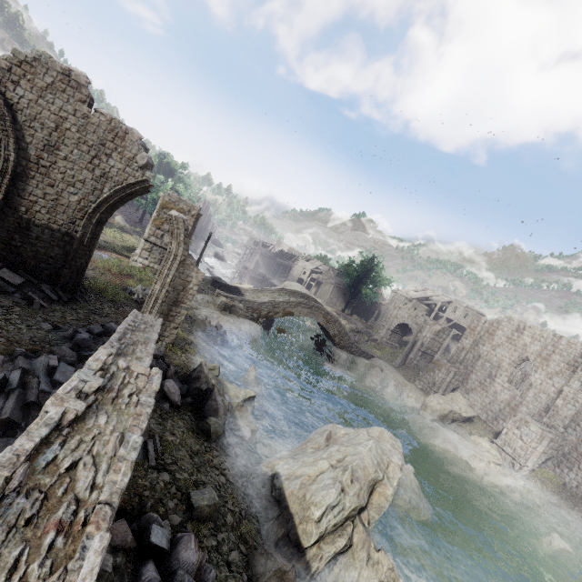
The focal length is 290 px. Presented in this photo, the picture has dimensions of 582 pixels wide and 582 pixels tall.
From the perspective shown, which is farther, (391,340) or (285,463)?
(391,340)

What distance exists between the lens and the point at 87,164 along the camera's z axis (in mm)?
10500

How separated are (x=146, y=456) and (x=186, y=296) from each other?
7.30 m

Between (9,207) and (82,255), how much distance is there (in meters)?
2.58

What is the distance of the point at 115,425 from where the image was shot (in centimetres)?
279

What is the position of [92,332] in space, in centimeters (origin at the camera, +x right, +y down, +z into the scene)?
(-667, 139, 977)

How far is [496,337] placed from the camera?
2834 centimetres

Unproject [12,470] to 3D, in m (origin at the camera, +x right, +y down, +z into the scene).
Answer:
(-1.83, 1.18, 1.91)

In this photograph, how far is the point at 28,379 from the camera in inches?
250

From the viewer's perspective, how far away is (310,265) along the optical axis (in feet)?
255

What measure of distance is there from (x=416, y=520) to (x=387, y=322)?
93.9ft

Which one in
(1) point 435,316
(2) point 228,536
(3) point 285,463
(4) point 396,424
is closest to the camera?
(2) point 228,536

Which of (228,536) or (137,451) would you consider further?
(228,536)

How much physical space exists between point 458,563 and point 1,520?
1673 centimetres

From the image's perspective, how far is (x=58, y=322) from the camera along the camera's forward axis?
983 centimetres

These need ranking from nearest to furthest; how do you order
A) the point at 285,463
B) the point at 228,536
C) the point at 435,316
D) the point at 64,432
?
the point at 64,432 → the point at 228,536 → the point at 285,463 → the point at 435,316

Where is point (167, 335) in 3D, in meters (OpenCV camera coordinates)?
(-5.68, 2.03, 13.42)

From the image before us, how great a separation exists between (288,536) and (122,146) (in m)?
13.5

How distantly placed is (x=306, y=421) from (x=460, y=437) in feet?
44.0

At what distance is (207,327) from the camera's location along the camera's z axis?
65.5 ft

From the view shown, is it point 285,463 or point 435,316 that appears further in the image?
point 435,316

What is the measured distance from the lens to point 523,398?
24.6 m

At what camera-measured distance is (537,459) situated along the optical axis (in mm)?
20984
